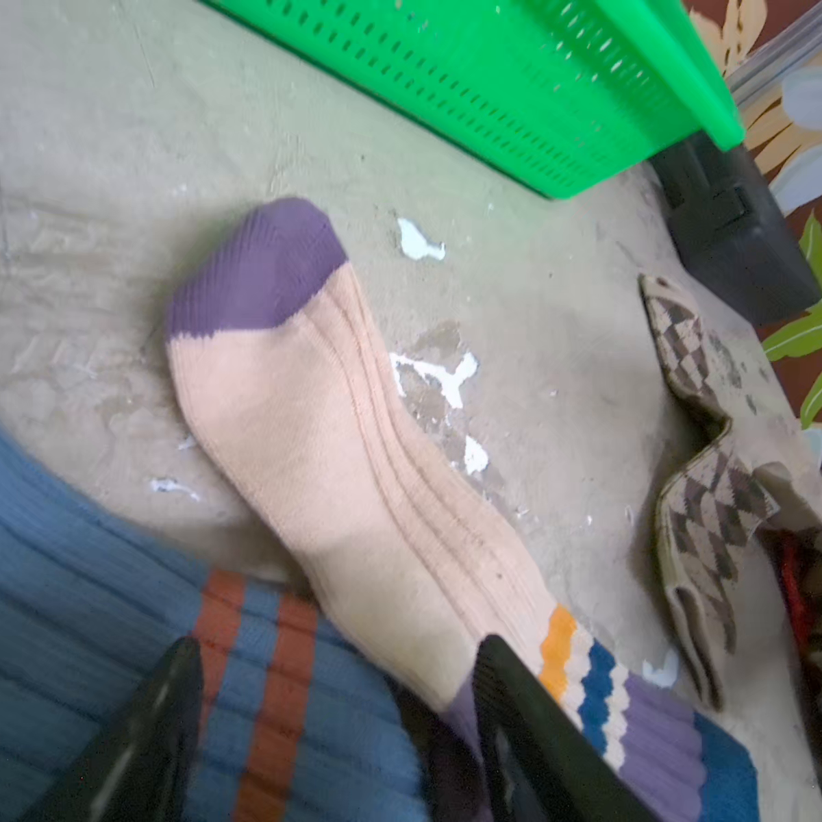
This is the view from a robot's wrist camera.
If this photo were printed on thin paper, held up to a light and viewed from the back, on which side would the green basket seen at 563,90 be: right or left?
left
Drag the green basket seen at 563,90 horizontally toward the nearest side edge of the frame. Which of its sides is at the front, left or right?
right
